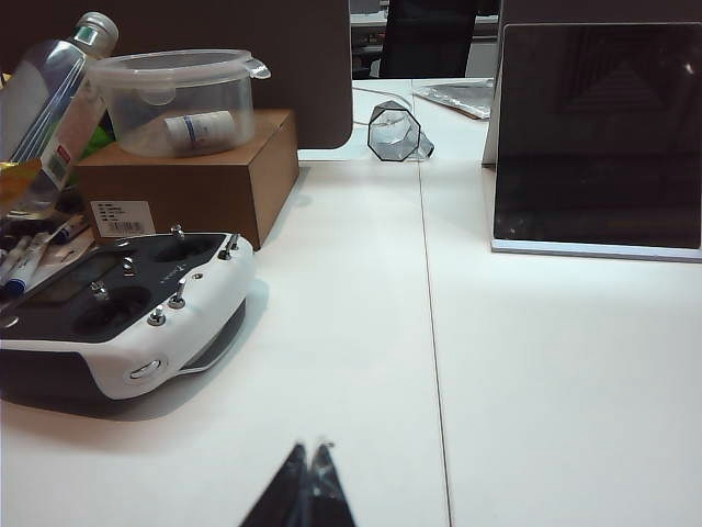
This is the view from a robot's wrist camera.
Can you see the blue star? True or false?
false
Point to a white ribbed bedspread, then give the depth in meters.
can't see any white ribbed bedspread
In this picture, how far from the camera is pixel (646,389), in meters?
0.330 m
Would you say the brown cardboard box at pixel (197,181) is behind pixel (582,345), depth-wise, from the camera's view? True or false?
true
